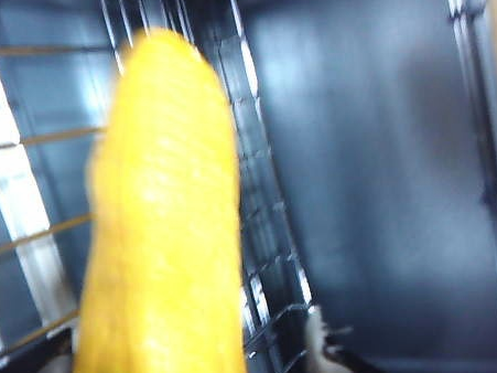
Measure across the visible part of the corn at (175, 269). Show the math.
Actual span ≈ 4.0 cm
Opposite edges: (87, 269), (240, 269)
Span in the image = 240 - 87 = 153 px
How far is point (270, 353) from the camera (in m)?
0.266
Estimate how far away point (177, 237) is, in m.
0.121
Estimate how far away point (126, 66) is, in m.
0.139
